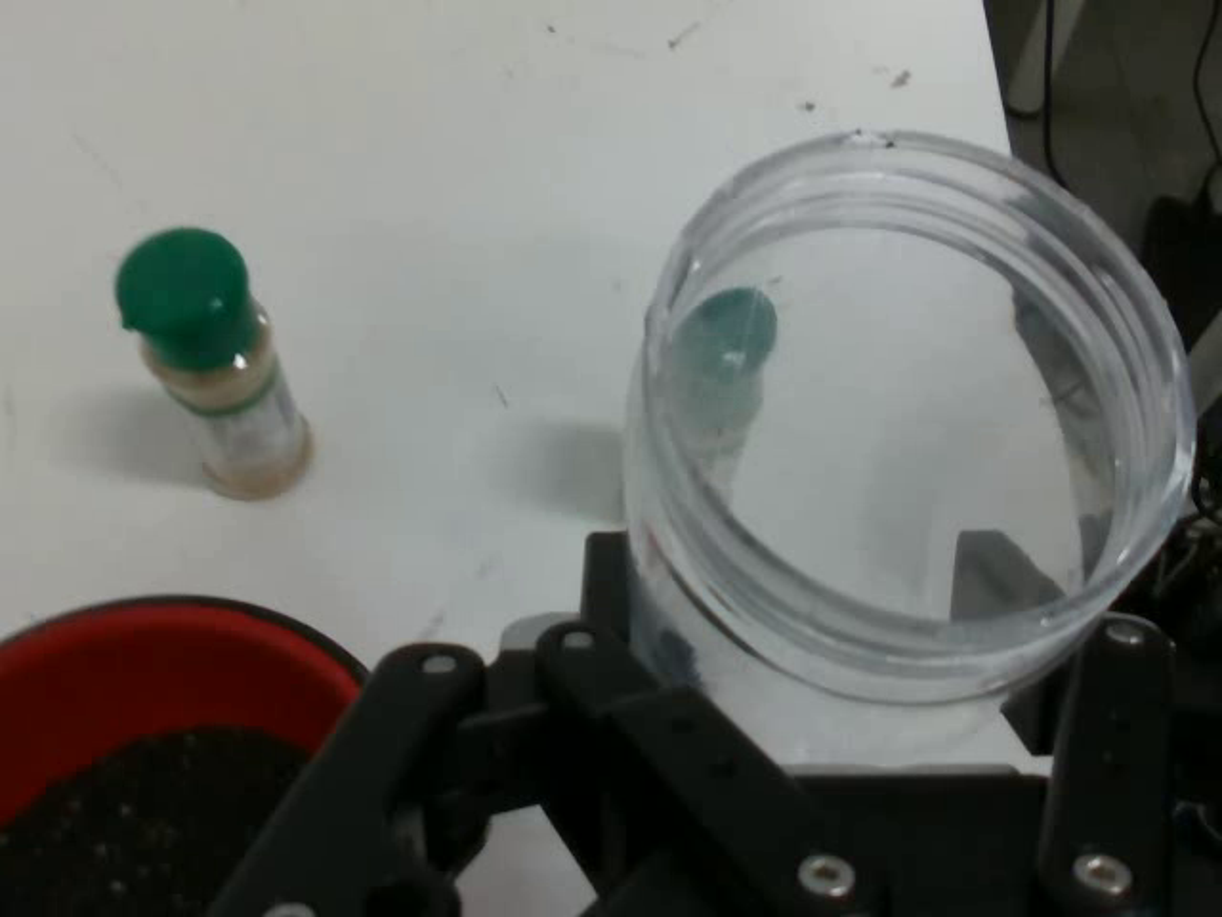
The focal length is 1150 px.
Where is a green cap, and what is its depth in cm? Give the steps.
Position in the image: (180, 285)
Edges: (168, 230), (201, 369)
Apparent span = √((201 − 168)² + (369 − 230)²) = 143 px
Physical span ≈ 4.1 cm
Distance = focal length × physical span / apparent span = 1150 × 4.1 / 143 = 33.0 cm
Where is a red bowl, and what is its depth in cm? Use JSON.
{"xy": [104, 677], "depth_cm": 32.6}
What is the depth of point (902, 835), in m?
0.112
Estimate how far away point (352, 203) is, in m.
0.477
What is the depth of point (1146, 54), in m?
1.346
